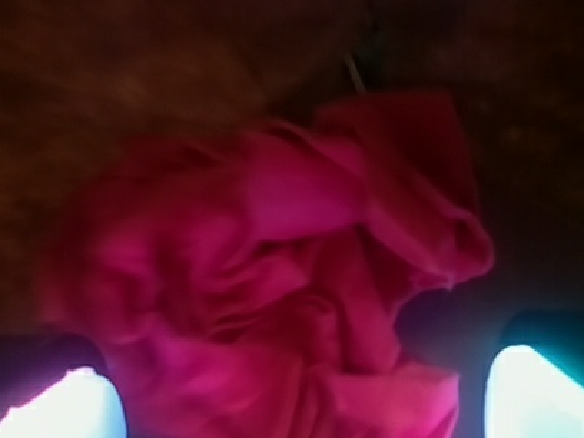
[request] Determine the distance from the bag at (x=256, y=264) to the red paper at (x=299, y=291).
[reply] 0.7 cm
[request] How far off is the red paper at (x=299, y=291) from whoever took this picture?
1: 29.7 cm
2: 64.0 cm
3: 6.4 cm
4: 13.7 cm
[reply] 3
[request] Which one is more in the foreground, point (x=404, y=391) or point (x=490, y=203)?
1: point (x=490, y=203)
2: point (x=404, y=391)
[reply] 2
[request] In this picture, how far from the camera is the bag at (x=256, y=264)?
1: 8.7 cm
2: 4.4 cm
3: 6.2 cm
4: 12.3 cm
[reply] 3
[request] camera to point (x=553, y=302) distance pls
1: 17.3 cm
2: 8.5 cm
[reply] 2
